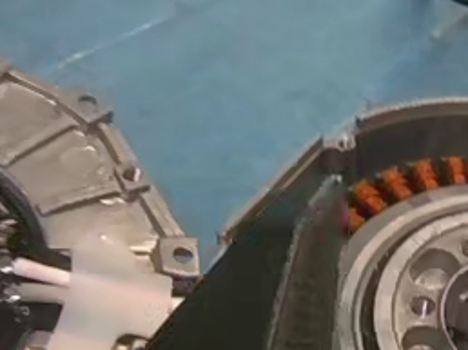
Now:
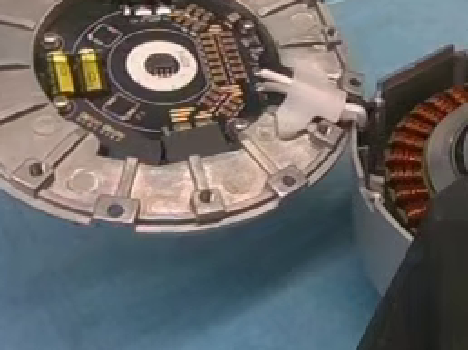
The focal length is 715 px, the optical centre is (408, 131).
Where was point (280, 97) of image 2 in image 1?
[52, 310]
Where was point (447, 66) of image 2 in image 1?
[318, 166]
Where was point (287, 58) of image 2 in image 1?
[58, 234]
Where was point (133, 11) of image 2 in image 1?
out of view
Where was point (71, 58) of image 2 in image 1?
out of view
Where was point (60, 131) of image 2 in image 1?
out of view
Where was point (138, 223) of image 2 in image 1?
out of view
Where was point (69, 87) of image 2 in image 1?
out of view
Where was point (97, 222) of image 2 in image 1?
out of view
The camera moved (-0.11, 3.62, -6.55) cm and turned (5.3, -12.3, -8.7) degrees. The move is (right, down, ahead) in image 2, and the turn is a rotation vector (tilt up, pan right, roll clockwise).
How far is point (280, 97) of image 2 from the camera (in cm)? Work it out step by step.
Match in image 1: (52, 310)
Lens distortion: too large to triangulate
Depth by eye ≈ 17.3 cm
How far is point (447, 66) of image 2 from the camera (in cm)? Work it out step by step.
Match in image 1: (318, 166)
Lens distortion: small
With the camera's turn undone = (318, 166) rotated by (-5.3, 12.3, 8.7) degrees = (462, 230)
Shift in y = 230 - 66 = 164 px
Pixels from centre = 230 - 131 = 99 px
Depth = (focal length · move down - pixels from centre · move ahead) / shift = (715 · 3.62 - 99 · (-6.55)) / 164 = (2588.3 - (-648.45)) / 164 = 3236.75 / 164 = 19.7 cm
